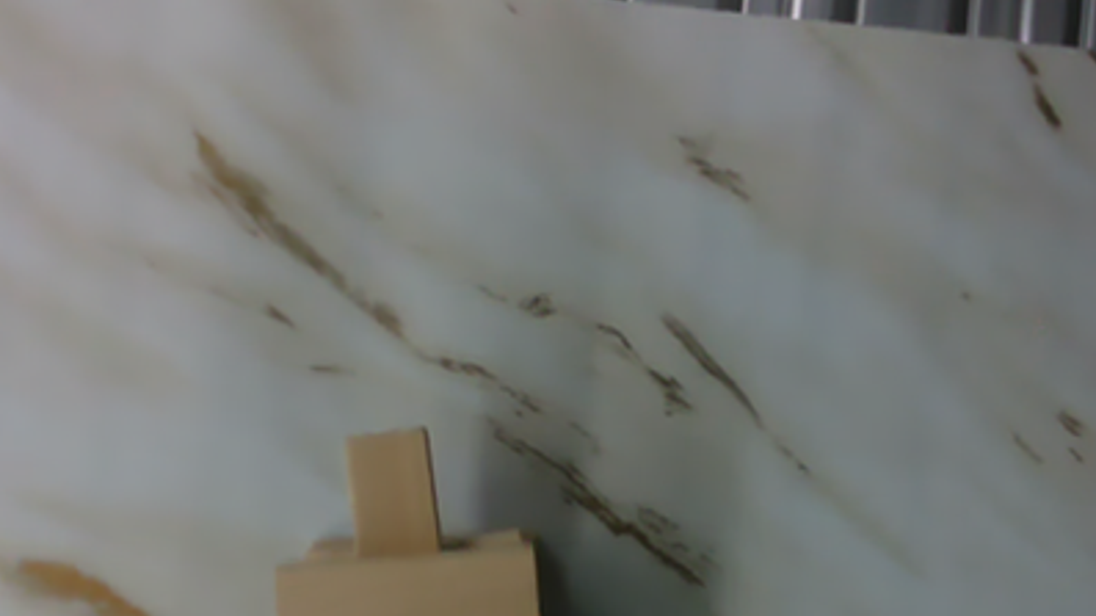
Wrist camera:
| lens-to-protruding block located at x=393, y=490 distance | 0.37 m. |
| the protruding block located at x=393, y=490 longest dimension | 0.04 m. |
